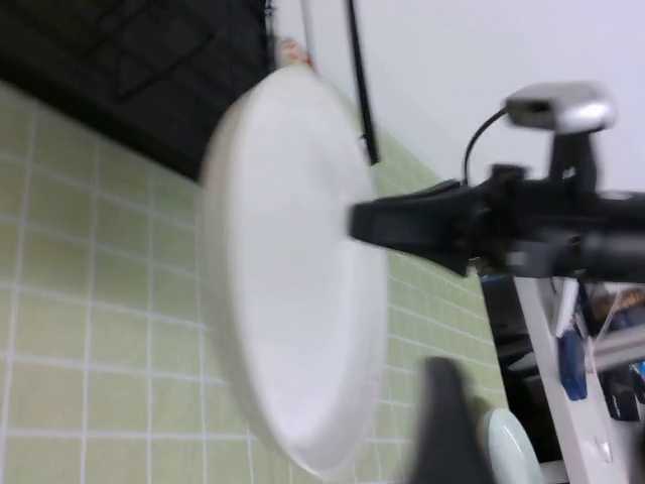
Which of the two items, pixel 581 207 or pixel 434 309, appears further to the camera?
pixel 434 309

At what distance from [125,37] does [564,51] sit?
0.625 meters

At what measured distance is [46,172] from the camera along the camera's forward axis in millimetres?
408

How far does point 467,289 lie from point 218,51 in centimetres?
60.6

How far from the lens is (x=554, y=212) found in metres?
0.362

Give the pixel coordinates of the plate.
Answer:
(292, 292)

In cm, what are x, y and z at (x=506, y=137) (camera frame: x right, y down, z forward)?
(30.6, -18.4, 99.7)

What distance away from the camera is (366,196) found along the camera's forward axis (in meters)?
0.409

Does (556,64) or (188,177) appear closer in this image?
(188,177)

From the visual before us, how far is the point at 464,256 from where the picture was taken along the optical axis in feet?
1.214

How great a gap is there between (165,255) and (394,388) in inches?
15.76

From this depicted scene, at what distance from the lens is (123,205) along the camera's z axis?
1.497 ft

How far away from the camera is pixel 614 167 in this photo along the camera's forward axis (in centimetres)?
112.2

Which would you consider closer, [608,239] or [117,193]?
[608,239]

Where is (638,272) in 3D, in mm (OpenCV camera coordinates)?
(190, 13, 365)

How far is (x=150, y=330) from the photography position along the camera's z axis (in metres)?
0.436

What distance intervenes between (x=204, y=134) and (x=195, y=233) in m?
0.089

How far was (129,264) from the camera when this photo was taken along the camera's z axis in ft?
1.447
